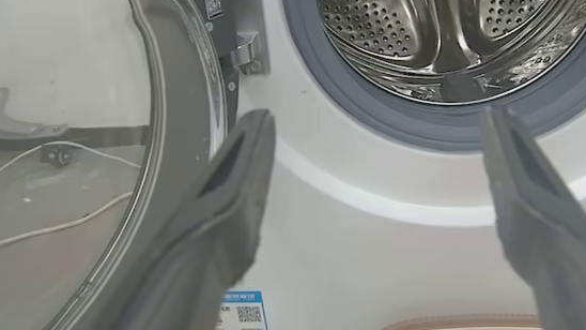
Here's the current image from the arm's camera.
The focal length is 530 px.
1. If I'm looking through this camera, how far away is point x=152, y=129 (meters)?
Approximately 0.375 metres
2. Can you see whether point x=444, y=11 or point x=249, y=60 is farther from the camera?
Point x=444, y=11
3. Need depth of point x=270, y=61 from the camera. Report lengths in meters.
Approximately 0.502 metres
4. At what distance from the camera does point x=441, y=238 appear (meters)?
Approximately 0.562 metres
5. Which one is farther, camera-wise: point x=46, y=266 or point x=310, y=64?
Point x=310, y=64
